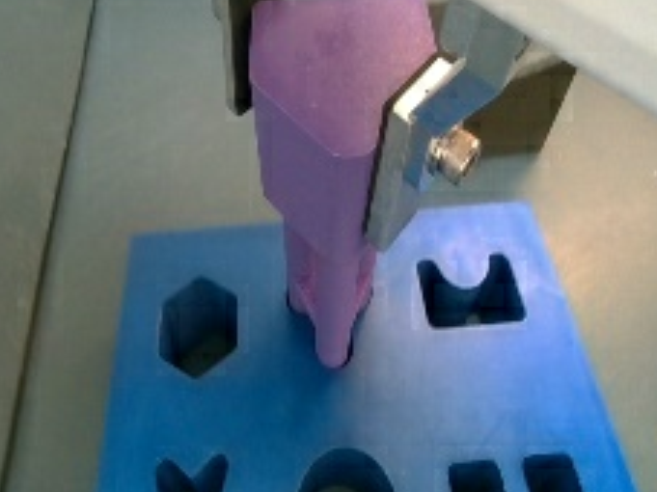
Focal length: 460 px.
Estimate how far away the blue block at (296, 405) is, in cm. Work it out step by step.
True size ≈ 22.9 cm
Opposite edges: (108, 405), (603, 405)
Size in the image = 603 - 108 = 495 px
Distance from the camera = focal length · true size / size in the image = 460 · 22.9 / 495 = 21.3 cm
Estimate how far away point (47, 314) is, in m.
0.293
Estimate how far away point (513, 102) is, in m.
0.306
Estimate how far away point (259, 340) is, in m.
0.226
